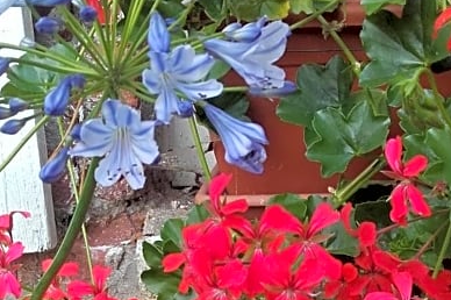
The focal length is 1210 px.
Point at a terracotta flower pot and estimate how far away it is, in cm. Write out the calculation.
Position in the image: (290, 134)
Edge pixels: (243, 194), (396, 8)
Size in pixels = √((396 - 243)² + (194 - 8)²) = 241 px
Real size ≈ 18.5 cm
Distance from the camera = focal length · real size / size in pixels = 1210 · 18.5 / 241 = 92.9 cm
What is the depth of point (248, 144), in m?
0.723
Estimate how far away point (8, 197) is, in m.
1.029
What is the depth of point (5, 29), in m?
0.989
